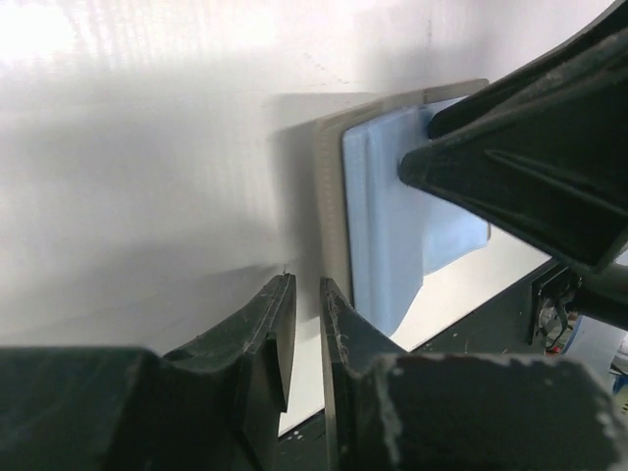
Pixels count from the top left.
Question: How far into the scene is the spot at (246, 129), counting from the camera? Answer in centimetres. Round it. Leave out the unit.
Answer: 15

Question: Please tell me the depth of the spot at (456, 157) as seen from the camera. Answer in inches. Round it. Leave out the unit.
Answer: 6

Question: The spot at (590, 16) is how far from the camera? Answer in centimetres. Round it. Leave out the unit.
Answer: 28

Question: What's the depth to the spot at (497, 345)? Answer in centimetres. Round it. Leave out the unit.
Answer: 33

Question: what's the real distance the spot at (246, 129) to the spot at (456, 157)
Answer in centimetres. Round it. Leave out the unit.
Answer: 8

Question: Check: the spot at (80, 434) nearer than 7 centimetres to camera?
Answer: Yes.

